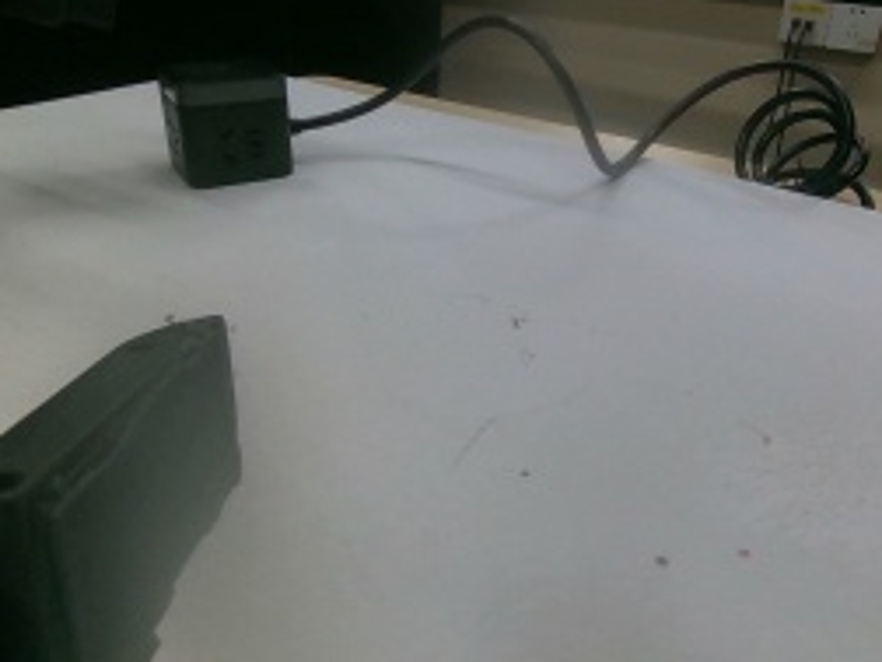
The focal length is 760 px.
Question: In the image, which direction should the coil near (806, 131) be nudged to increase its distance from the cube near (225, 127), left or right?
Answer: right

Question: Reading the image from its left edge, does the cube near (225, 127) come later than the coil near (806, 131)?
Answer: no

